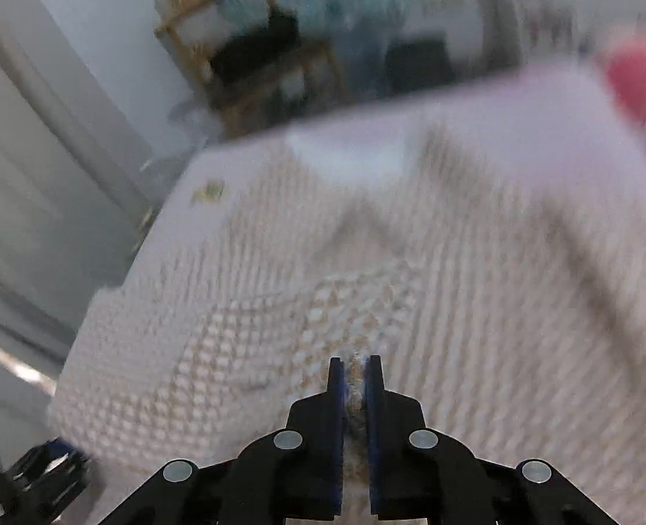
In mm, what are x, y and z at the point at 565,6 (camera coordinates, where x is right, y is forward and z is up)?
(804, 802, 920)

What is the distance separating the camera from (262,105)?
4.952ft

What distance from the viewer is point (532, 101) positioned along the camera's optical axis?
0.890 ft

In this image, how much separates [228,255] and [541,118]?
0.306m

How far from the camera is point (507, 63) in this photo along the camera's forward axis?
3.950 feet

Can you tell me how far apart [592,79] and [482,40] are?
1.294m

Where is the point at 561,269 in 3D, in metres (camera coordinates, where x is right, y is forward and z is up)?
(0.141, 0.182, -0.002)

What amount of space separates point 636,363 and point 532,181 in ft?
0.497

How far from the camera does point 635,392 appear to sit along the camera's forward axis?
12.1 cm

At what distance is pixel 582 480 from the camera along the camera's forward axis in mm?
114

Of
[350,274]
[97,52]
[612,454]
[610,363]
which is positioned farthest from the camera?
[97,52]

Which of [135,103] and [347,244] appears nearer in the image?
[347,244]

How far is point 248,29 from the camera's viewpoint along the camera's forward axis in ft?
2.986

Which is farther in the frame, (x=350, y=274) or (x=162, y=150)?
(x=162, y=150)

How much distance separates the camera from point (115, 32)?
1.082m

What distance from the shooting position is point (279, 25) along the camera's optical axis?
931 millimetres

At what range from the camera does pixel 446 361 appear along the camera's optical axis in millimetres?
186

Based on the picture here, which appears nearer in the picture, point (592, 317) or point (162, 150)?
point (592, 317)

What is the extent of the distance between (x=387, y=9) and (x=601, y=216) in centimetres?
139.4

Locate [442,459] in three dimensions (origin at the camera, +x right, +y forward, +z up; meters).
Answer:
(0.025, 0.067, -0.043)

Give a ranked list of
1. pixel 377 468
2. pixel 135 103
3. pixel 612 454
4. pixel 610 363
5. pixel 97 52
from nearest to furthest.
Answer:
pixel 377 468 → pixel 612 454 → pixel 610 363 → pixel 97 52 → pixel 135 103

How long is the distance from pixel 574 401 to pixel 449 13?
153.7 centimetres

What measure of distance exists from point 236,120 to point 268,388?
0.889 metres
